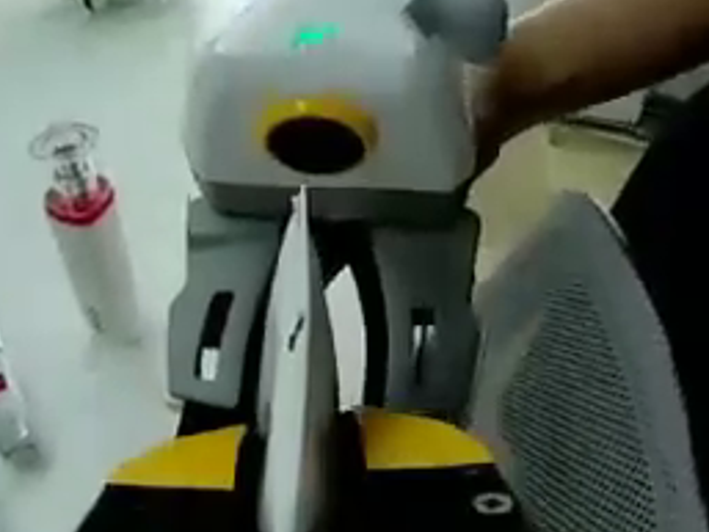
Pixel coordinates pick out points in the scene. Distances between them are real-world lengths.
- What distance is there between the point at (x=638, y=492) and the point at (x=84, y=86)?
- I'd say 75.5 cm.
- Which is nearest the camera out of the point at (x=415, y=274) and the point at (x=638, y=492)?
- Pretty sure it's the point at (x=415, y=274).
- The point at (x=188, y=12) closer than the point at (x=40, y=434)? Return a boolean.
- false
